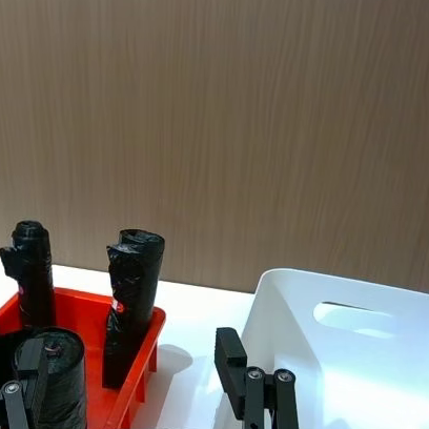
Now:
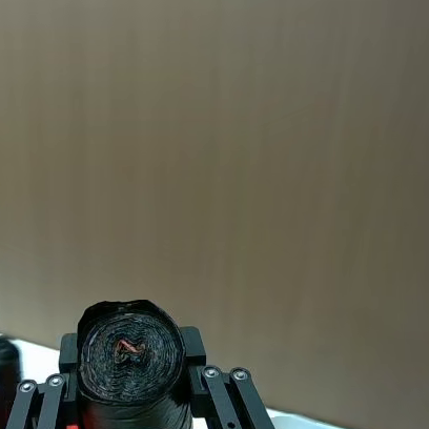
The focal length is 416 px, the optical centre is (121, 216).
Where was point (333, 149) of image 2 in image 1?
[314, 50]
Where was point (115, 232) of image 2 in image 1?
[117, 146]
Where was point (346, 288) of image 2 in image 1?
[325, 178]
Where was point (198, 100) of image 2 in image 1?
[193, 11]
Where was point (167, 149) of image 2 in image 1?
[165, 61]
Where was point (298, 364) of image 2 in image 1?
[284, 253]
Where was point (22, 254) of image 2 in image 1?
[27, 176]
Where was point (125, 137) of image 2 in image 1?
[126, 52]
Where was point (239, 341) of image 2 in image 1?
[232, 238]
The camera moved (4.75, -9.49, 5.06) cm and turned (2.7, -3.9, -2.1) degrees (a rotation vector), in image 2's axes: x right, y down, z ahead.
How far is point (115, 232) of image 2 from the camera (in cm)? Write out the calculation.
Match in image 1: (117, 146)
Lens distortion: small
With the camera's turn undone = (117, 146) rotated by (-2.7, 3.9, 2.1) degrees = (147, 166)
Disparity in y = 166 - 232 = -66 px
Pixels from centre = 166 - 216 = -50 px
Depth = (focal length * move down - pixels from centre * move ahead) / disparity = (416 * (-9.49) - (-50) * 5.06) / (-66) = (-3947.84 - (-253)) / (-66) = -3694.84 / (-66) = 56.0 cm
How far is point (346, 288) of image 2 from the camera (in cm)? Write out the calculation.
Match in image 1: (325, 178)
Lens distortion: small
With the camera's turn undone = (325, 178) rotated by (-2.7, 3.9, 2.1) degrees = (362, 205)
Disparity in y = 205 - 288 = -83 px
Pixels from centre = 205 - 216 = -11 px
Depth = (focal length * move down - pixels from centre * move ahead) / disparity = (416 * (-9.49) - (-11) * 5.06) / (-83) = (-3947.84 - (-55.66)) / (-83) = -3892.18 / (-83) = 46.9 cm
